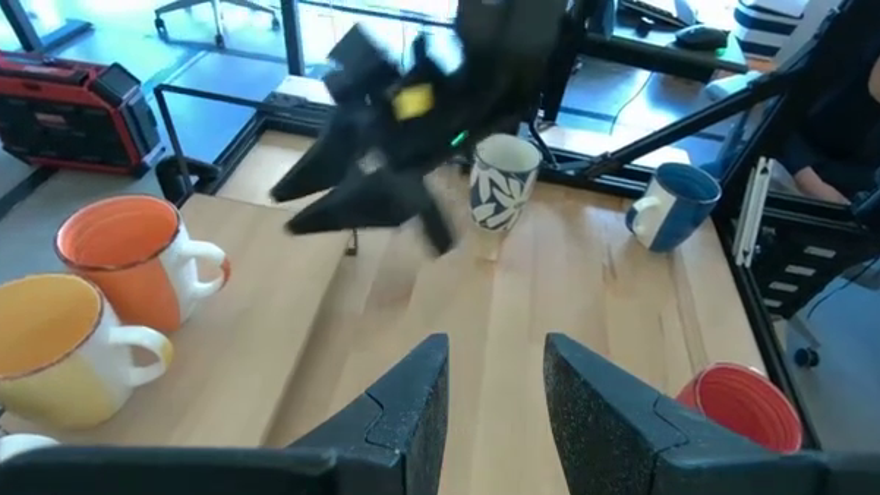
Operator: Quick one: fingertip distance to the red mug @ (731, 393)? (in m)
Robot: 0.41 m.
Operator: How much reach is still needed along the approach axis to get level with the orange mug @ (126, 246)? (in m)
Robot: 0.28 m.
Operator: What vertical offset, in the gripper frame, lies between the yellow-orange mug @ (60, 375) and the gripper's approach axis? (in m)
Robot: Down by 0.11 m.
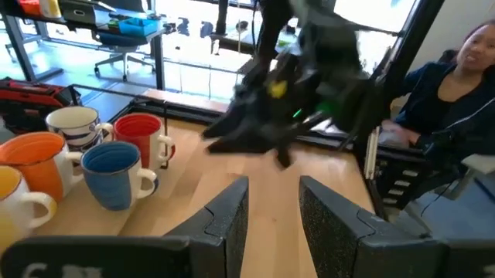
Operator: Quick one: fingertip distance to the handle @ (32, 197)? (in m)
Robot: 0.39 m.
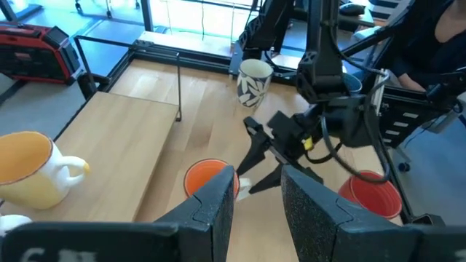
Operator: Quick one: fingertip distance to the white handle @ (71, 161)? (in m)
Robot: 0.33 m.
